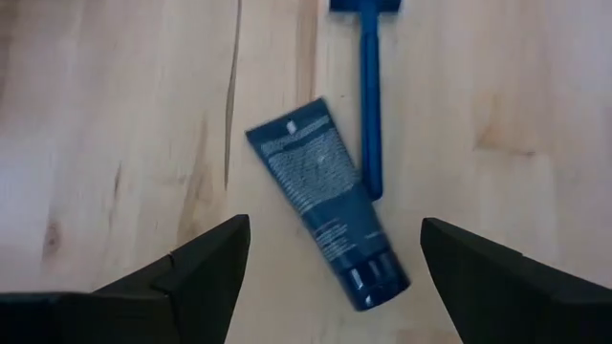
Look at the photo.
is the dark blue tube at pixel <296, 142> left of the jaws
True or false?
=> True
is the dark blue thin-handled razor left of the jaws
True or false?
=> False
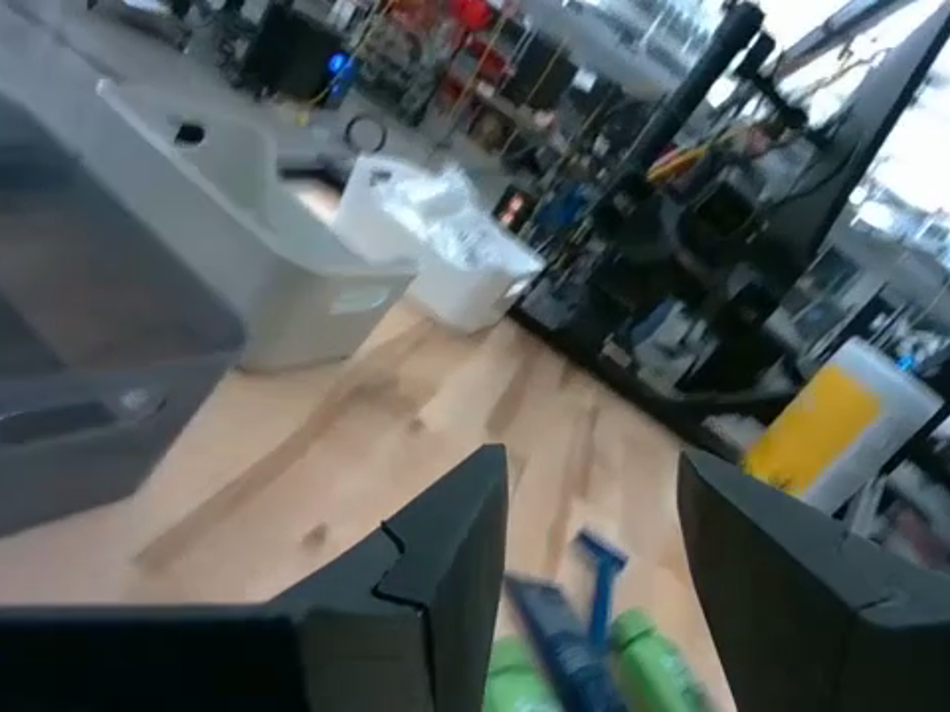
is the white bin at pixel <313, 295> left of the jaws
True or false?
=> True
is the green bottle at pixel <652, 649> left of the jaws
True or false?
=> False
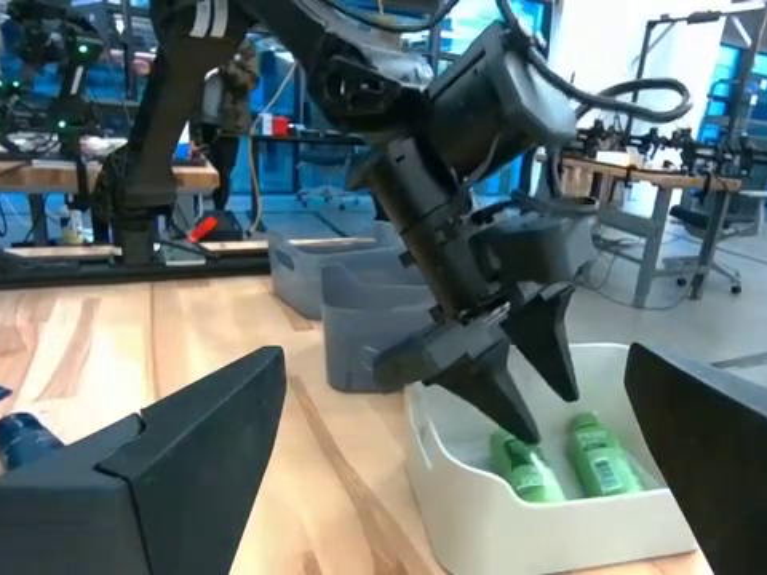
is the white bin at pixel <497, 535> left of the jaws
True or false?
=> False
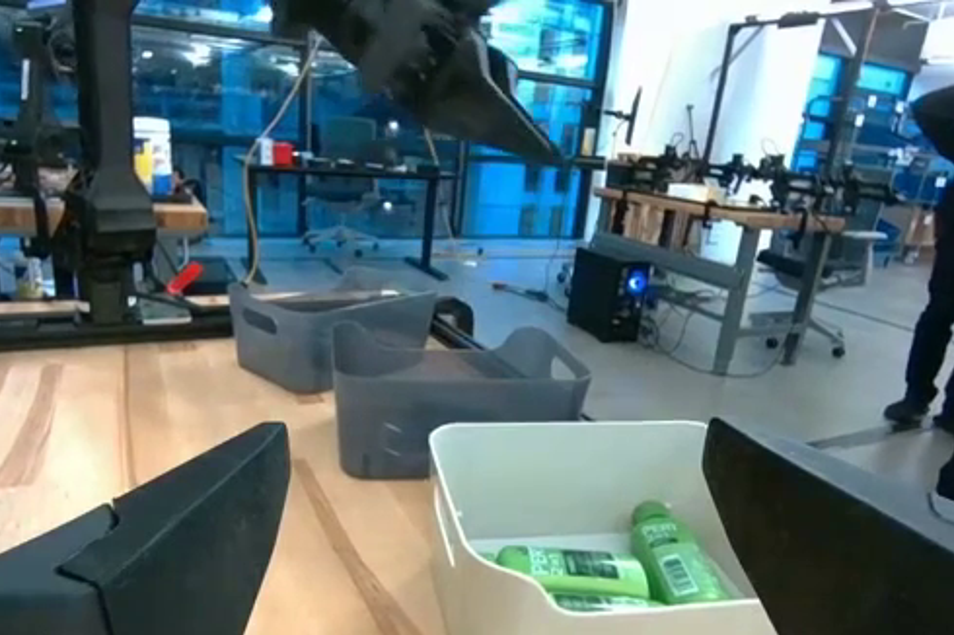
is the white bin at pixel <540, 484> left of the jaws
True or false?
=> False
